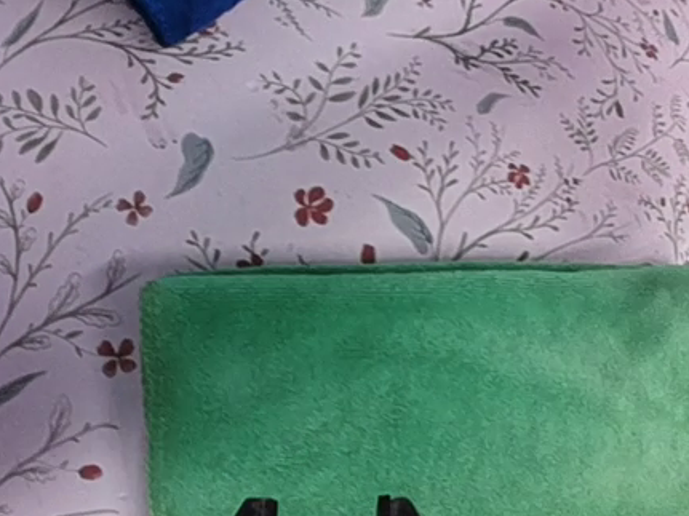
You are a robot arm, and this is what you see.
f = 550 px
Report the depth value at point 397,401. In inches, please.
About 7.4 inches.
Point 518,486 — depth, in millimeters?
About 198 millimeters.
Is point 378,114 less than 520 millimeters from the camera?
Yes.
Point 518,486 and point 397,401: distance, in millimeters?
About 66 millimeters.
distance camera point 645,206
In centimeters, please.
About 27.7 centimeters.
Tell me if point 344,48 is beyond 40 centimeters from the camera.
No.
